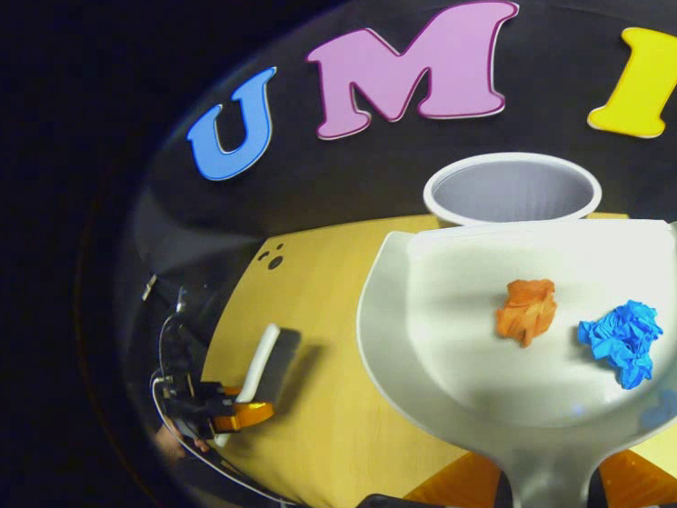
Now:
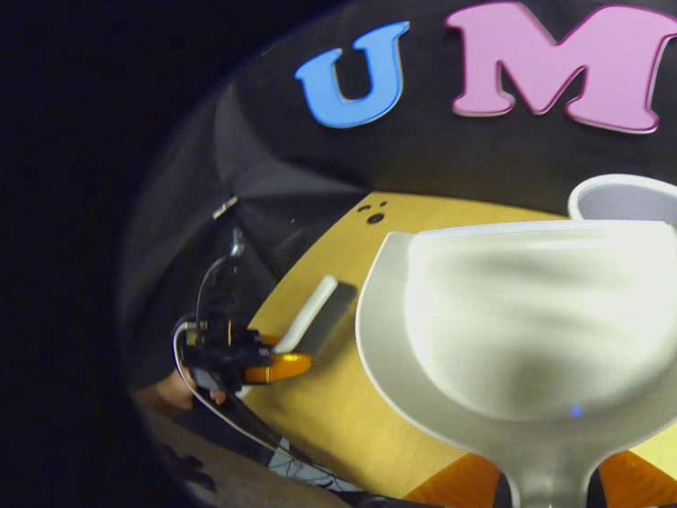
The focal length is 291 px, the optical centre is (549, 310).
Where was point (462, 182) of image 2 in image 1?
[344, 204]
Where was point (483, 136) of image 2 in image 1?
[351, 155]
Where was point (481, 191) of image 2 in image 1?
[362, 208]
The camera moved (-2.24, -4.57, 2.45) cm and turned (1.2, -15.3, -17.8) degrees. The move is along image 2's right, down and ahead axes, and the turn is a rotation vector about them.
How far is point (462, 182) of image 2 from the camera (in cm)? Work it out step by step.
Same point in image 1: (344, 204)
Lens distortion: too large to triangulate
Estimated depth ≈ 60.9 cm
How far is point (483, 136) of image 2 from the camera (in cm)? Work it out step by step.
Same point in image 1: (351, 155)
Lens distortion: too large to triangulate
Estimated depth ≈ 45.5 cm
